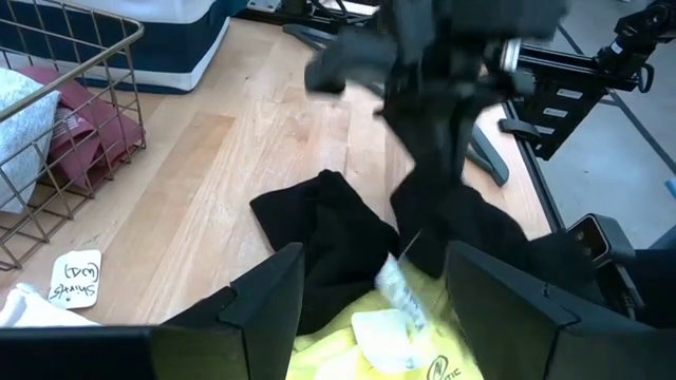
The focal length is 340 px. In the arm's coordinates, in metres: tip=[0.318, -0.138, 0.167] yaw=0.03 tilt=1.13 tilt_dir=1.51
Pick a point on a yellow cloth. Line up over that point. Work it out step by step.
Yellow cloth: pixel (327, 358)
Spot straight below the gripper: (324, 359)
Gap right in the picture ≈ 0.002 m
Gap up in the picture ≈ 0.002 m
Picture right, in the arm's axes = (cos(yaw), sin(yaw)) = (cos(0.03), sin(0.03)) = (1.000, 0.030)
Picture up, in the arm's axes = (-sin(yaw), cos(yaw)) = (-0.030, 1.000)
Move = gap right · picture right + gap up · picture up = 0.002 · (1.000, 0.030) + 0.002 · (-0.030, 1.000) = (0.002, 0.002) m
New position = tip + move = (0.318, -0.138) + (0.002, 0.002) = (0.320, -0.136) m
Distance to move = √(0.002² + 0.002²) = 0.003 m
Lined up before moving (within 0.02 m)? 0.003 < 0.02, so yes
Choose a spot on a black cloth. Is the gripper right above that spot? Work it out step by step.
Black cloth: pixel (315, 212)
Spot straight below the gripper: (324, 359)
Gap right in the picture ≈ -0.010 m
Gap up in the picture ≈ 0.115 m
Picture right, in the arm's axes = (cos(yaw), sin(yaw)) = (cos(0.03), sin(0.03)) = (1.000, 0.030)
Picture up, in the arm's axes = (-sin(yaw), cos(yaw)) = (-0.030, 1.000)
Move = gap right · picture right + gap up · picture up = -0.010 · (1.000, 0.030) + 0.115 · (-0.030, 1.000) = (-0.013, 0.115) m
New position = tip + move = (0.318, -0.138) + (-0.013, 0.115) = (0.305, -0.023) m
Distance to move = √((-0.013)² + 0.115²) = 0.116 m
Lined up (within 0.02 m)? 0.116 ≥ 0.02, so no
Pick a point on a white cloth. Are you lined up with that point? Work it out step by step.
White cloth: pixel (26, 125)
Spot straight below the gripper: (324, 359)
Gap right in the picture ≈ -0.228 m
Gap up in the picture ≈ 0.147 m
Picture right, in the arm's axes = (cos(yaw), sin(yaw)) = (cos(0.03), sin(0.03)) = (1.000, 0.030)
Picture up, in the arm's axes = (-sin(yaw), cos(yaw)) = (-0.030, 1.000)
Move = gap right · picture right + gap up · picture up = -0.228 · (1.000, 0.030) + 0.147 · (-0.030, 1.000) = (-0.232, 0.140) m
New position = tip + move = (0.318, -0.138) + (-0.232, 0.140) = (0.086, 0.002) m
Distance to move = √((-0.232)² + 0.140²) = 0.271 m
Lined up (within 0.02 m)? 0.271 ≥ 0.02, so no
